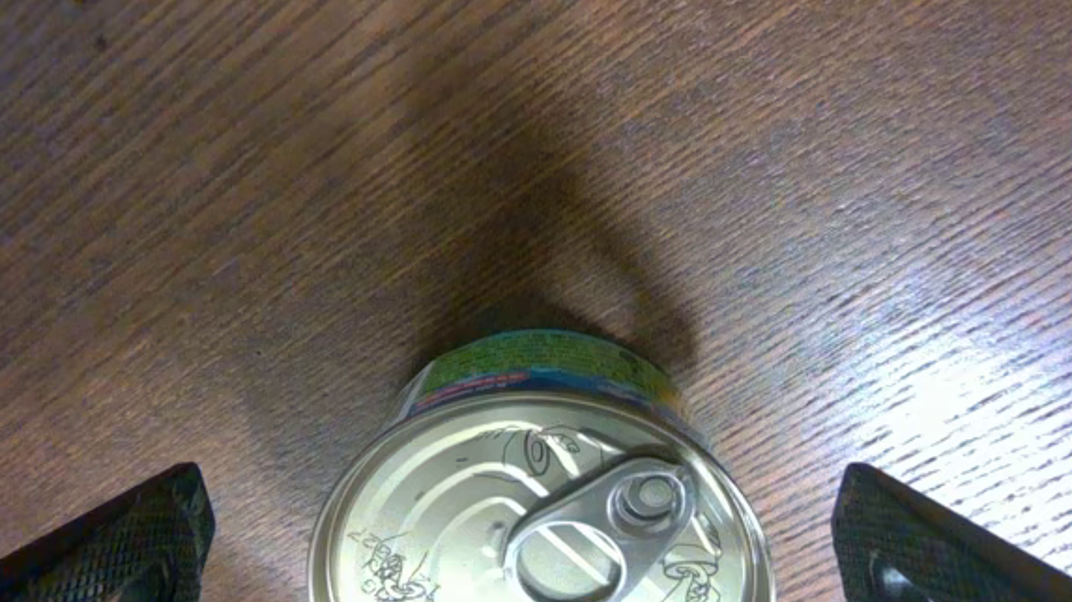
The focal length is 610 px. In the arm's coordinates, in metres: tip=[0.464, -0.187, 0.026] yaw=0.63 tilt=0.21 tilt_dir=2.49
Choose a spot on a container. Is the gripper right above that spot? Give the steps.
Container: pixel (534, 498)
Where the gripper would land: (524, 495)
Error right in the picture ≈ 0.001 m
Error up in the picture ≈ 0.000 m
Picture right, in the arm's axes = (cos(yaw), sin(yaw)) = (cos(0.63), sin(0.63)) = (0.808, 0.589)
Picture up, in the arm's axes = (-sin(yaw), cos(yaw)) = (-0.589, 0.808)
Move = error right * picture right + error up * picture up = 0.001 * (0.808, 0.589) + 0.000 * (-0.589, 0.808) = (0.001, 0.001) m
Target = tip + move = (0.464, -0.187) + (0.001, 0.001) = (0.465, -0.186) m
Length of the move = sqrt(0.001^2 + 0.001^2) = 0.001 m
Lined up (within 0.02 m)? 0.001 < 0.02, so yes
